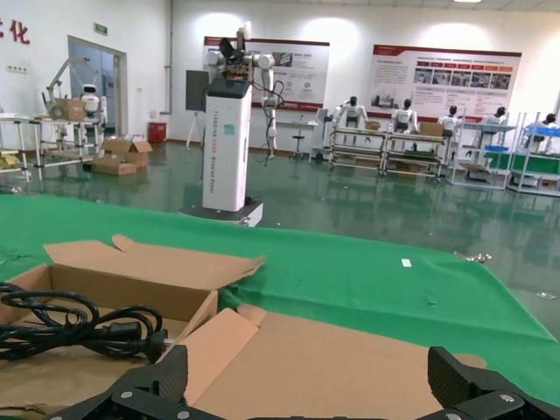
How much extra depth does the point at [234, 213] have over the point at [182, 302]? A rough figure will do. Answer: 2.1 m.
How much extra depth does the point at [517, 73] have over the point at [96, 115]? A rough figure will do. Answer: 0.8 m.
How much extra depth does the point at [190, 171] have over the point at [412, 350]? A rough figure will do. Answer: 4.6 m.
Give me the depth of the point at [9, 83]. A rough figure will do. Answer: 4.3 m.
